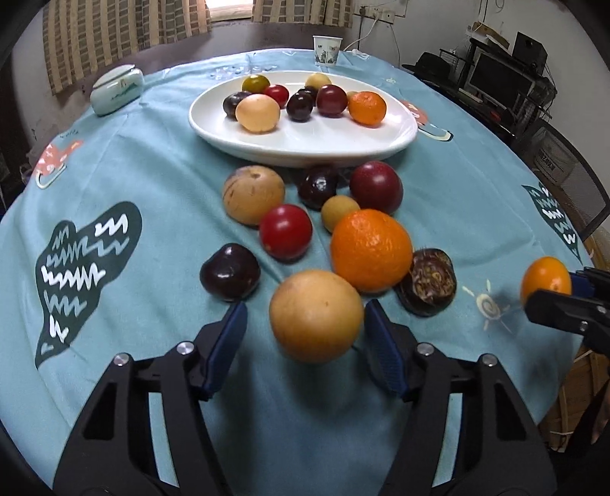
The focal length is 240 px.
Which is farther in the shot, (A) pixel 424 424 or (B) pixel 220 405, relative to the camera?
(B) pixel 220 405

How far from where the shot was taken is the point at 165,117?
261mm

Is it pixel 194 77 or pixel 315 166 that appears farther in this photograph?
pixel 194 77

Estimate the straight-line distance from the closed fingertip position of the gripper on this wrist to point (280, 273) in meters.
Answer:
0.02

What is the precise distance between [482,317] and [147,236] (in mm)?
248

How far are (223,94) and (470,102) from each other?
1110mm

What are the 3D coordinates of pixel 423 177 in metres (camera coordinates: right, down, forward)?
(0.120, -0.065, 0.209)

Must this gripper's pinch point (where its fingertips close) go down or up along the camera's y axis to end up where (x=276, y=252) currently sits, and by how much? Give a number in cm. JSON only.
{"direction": "up", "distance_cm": 2.9}

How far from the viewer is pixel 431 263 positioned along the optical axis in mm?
125

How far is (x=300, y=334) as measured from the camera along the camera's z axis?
0.10 m

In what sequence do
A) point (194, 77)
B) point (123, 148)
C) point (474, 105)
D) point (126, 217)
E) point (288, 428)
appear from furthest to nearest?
point (474, 105) > point (194, 77) > point (123, 148) > point (126, 217) > point (288, 428)

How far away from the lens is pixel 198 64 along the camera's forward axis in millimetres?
466

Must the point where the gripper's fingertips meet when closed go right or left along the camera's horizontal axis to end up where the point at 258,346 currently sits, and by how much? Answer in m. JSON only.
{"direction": "left", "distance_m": 0.024}

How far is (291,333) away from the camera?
0.313 feet

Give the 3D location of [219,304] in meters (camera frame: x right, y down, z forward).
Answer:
(-0.048, 0.035, 0.123)

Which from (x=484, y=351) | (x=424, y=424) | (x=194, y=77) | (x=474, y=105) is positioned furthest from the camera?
(x=474, y=105)

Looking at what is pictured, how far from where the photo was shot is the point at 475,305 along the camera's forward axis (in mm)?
129

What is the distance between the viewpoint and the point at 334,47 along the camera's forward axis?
41.7 cm

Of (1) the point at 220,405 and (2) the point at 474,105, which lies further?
(2) the point at 474,105

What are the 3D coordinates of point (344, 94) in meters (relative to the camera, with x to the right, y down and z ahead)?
(0.048, -0.177, 0.238)

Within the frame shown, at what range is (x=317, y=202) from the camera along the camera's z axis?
16.4 centimetres

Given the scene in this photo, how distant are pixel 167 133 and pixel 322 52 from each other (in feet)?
1.43

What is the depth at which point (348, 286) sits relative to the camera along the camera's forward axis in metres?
0.11

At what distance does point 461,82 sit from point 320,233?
1.71m

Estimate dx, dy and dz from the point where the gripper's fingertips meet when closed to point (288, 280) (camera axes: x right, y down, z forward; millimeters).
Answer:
(-8, -17, -20)

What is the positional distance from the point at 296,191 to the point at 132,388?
0.16m
